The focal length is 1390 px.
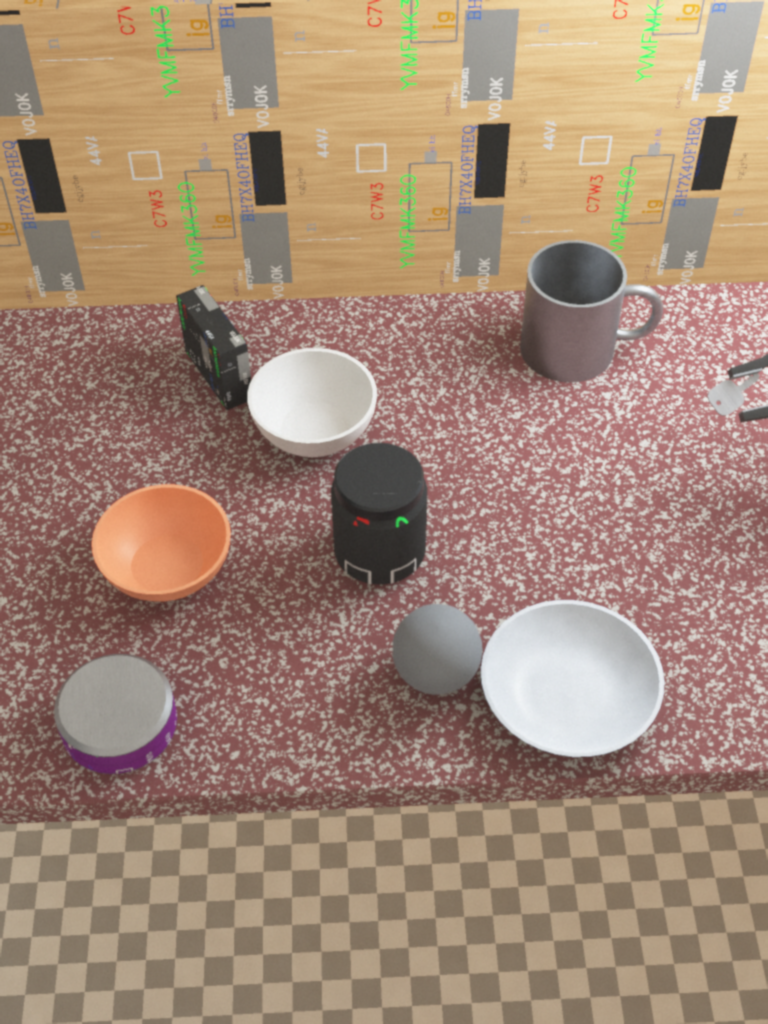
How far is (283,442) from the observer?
1.14 metres

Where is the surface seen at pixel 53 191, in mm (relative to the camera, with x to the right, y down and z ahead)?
(-351, -340, 1473)

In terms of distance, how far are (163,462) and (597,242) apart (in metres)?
0.63

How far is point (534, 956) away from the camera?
1814mm

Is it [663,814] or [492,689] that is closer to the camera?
[492,689]

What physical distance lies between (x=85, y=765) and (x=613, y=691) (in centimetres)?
39.1

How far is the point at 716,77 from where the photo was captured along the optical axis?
140.0 centimetres

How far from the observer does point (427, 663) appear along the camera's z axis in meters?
0.99

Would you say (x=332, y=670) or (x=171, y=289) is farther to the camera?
(x=171, y=289)

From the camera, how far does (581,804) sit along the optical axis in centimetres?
194.8

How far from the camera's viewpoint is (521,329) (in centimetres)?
128.1

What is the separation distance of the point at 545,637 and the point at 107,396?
0.45 meters

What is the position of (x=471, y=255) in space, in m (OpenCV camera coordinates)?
(0.099, -0.290, 1.570)

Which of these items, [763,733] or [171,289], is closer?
[763,733]

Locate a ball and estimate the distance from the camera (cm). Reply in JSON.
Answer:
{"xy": [437, 649], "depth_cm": 99.3}

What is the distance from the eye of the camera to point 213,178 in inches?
57.86

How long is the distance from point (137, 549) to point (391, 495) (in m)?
0.23

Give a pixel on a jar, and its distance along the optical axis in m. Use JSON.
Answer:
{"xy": [379, 513], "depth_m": 1.030}

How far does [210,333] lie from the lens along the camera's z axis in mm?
1180
